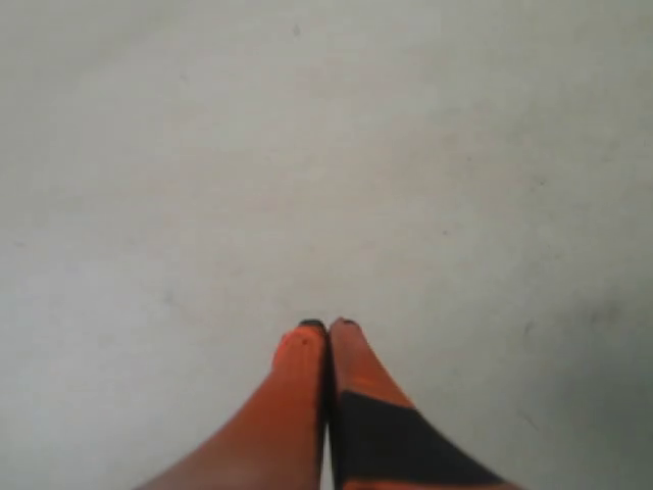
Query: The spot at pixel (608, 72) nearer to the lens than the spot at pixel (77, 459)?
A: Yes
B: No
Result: B
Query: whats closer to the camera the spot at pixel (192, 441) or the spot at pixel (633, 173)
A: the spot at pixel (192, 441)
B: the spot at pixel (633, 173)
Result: A
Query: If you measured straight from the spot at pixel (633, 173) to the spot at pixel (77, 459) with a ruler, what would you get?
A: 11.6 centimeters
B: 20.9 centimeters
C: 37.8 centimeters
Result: C
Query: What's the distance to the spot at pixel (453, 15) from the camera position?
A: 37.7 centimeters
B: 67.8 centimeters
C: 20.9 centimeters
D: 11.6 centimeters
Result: A
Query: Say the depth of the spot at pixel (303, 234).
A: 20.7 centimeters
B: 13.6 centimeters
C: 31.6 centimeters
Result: C
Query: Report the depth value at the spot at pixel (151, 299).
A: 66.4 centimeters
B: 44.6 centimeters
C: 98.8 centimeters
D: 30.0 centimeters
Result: D
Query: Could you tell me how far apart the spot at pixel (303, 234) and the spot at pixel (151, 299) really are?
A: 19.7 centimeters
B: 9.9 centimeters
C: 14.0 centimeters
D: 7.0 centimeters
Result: B
